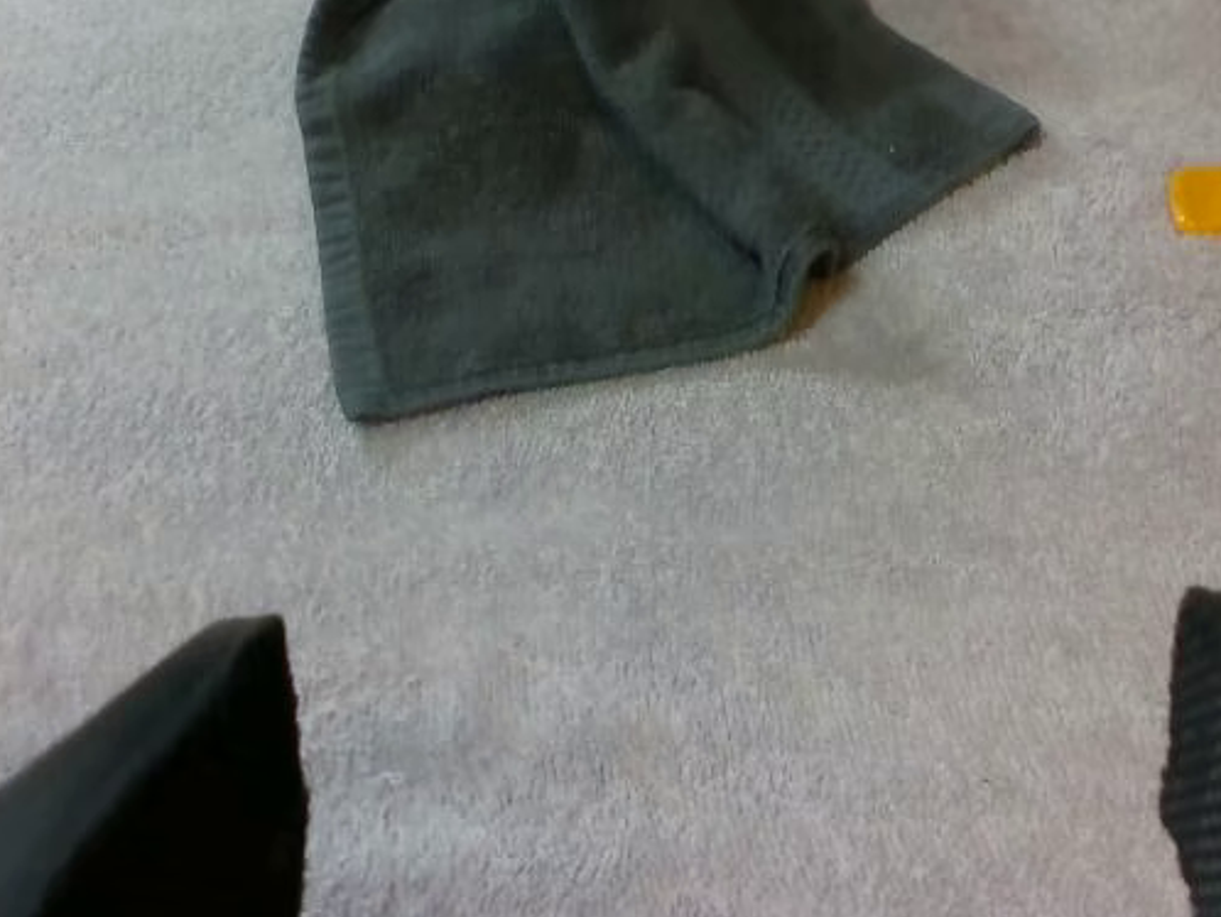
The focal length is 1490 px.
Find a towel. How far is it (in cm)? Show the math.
Location: (589, 165)
Opposite edges: (319, 244), (866, 6)
Size in the image = √((866 - 319)² + (244 - 6)²) = 597 px
Physical size ≈ 20.0 cm
Depth = focal length × physical size / size in the image = 1490 × 20.0 / 597 = 49.9 cm
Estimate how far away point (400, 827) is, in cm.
34.8
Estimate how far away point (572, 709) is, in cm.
36.2
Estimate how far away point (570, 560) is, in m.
0.392
